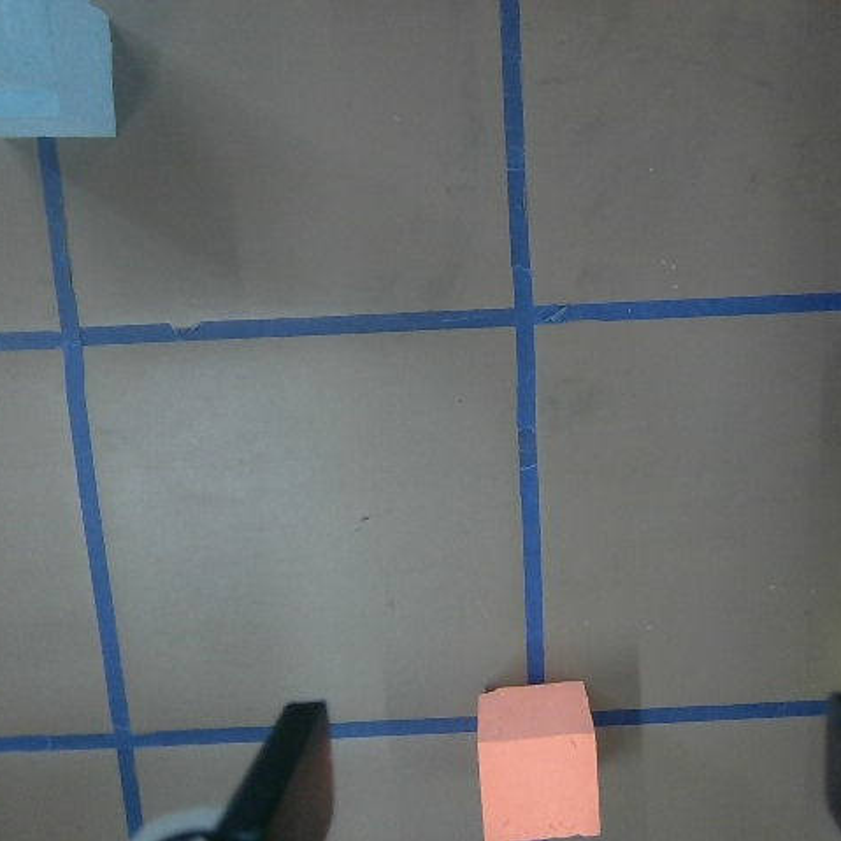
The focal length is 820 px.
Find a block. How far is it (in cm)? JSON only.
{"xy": [538, 762], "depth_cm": 42.3}
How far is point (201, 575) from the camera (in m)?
0.465
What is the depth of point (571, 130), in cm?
42.5
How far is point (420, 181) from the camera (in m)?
0.429
